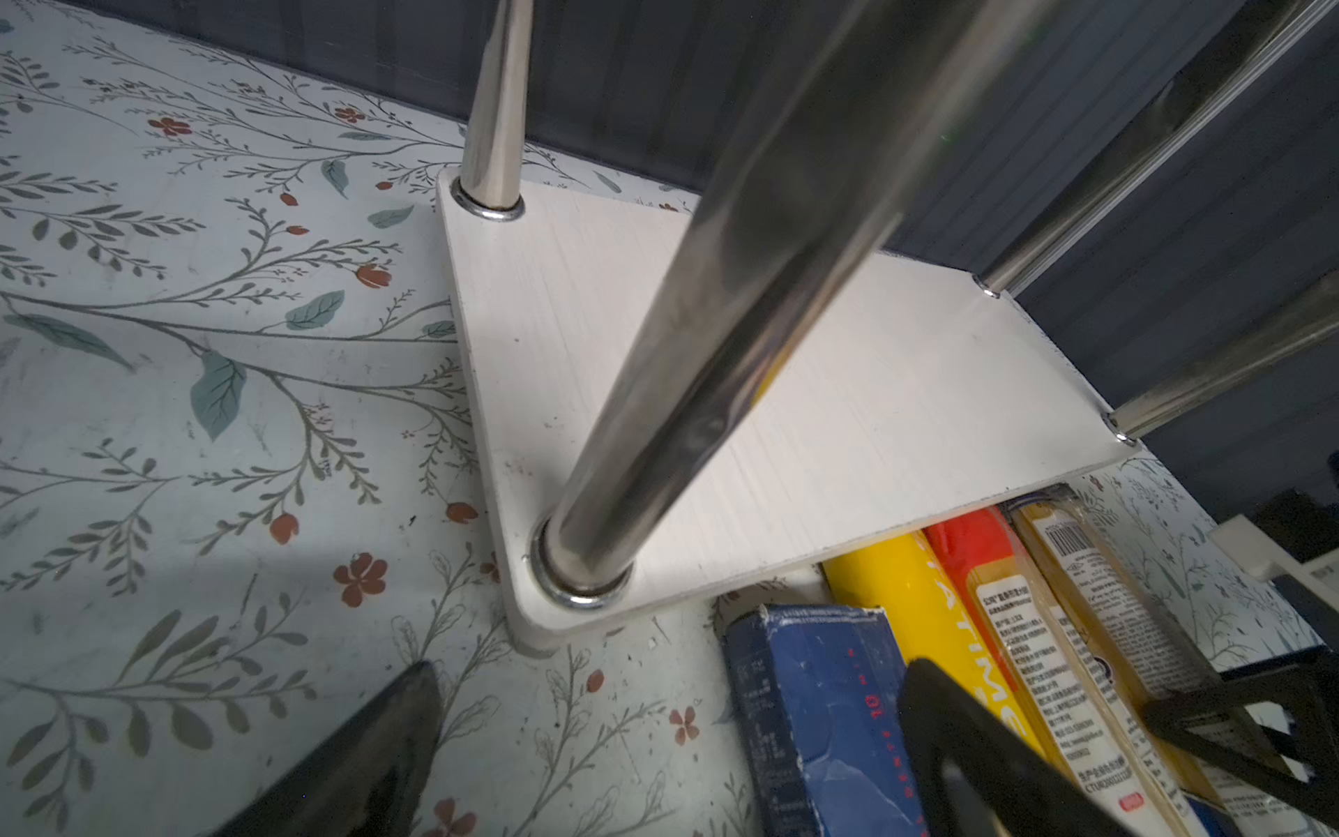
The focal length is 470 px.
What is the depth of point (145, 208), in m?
0.210
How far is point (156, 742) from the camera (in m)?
0.125
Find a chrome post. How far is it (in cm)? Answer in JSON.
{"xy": [834, 152], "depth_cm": 4.8}
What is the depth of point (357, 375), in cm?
20.8
